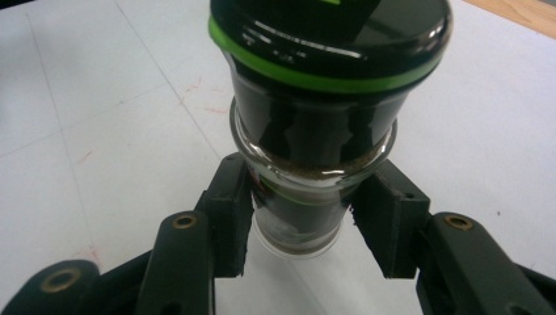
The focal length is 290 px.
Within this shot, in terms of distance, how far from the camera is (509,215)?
0.529ft

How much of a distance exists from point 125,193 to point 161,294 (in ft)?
0.535

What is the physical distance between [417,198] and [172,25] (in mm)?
309

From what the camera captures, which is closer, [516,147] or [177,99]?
[516,147]

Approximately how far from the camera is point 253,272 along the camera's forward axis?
0.507ft

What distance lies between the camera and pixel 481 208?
165 mm

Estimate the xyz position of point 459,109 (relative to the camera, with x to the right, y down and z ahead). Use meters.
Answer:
(0.134, -0.035, 0.208)

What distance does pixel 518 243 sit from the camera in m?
0.152

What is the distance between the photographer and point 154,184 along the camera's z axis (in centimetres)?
19.0

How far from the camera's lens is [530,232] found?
15.5cm

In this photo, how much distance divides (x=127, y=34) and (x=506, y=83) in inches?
13.74

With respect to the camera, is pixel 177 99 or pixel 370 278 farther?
pixel 177 99

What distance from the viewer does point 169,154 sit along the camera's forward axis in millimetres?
203

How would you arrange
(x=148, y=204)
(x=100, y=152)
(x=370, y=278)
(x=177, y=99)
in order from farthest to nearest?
(x=177, y=99) > (x=100, y=152) > (x=148, y=204) > (x=370, y=278)

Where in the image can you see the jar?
(308,131)

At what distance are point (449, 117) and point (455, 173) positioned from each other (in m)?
0.049

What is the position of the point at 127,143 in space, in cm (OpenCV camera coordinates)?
(-11.2, -1.0, 21.2)

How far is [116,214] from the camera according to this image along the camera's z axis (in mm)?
180
